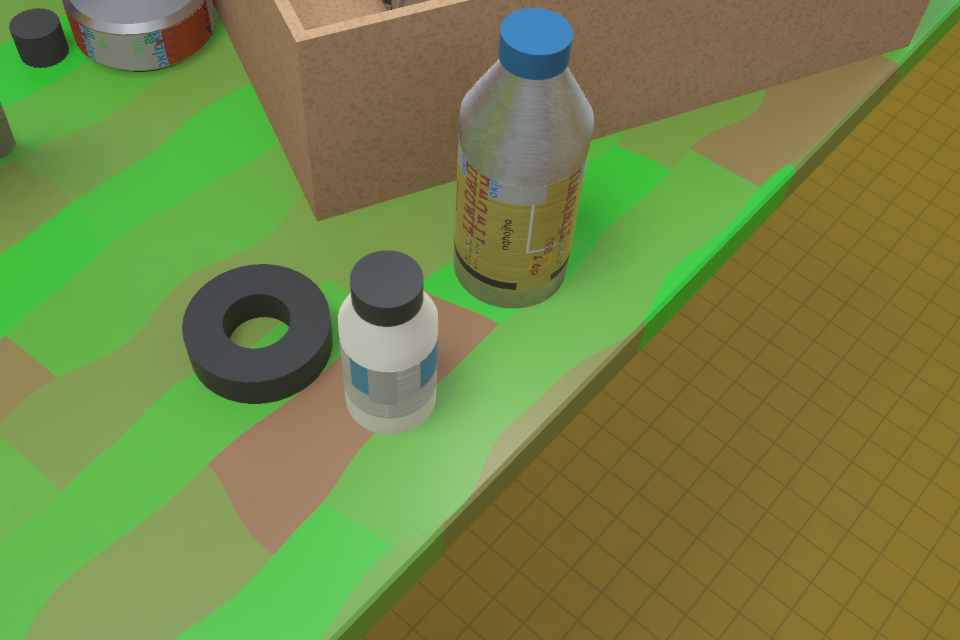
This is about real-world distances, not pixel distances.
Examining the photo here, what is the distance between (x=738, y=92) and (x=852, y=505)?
2.964ft

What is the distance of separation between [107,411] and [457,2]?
25.0 centimetres

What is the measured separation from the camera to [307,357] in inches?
19.12

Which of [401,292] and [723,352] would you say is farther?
[723,352]

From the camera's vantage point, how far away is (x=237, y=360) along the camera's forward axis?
0.483 metres

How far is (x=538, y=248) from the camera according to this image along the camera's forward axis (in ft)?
1.626

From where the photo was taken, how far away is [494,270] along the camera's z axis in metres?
0.510

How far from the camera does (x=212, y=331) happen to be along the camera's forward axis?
0.492m

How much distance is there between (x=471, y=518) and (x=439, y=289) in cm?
12.1

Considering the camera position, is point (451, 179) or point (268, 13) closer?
point (268, 13)

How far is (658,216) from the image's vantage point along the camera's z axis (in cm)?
57.4

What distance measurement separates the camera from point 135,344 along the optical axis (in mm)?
508

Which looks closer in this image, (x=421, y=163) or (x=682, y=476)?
(x=421, y=163)

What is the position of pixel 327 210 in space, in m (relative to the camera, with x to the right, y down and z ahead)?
(-0.081, -0.058, 0.557)

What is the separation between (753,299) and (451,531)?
1.189 meters

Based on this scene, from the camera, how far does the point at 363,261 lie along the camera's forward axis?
43.0 cm

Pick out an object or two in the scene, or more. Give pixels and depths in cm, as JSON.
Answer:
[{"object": "bottle", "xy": [521, 165], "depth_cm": 44.9}]

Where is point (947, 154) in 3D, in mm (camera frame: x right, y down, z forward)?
(798, -283, 1781)
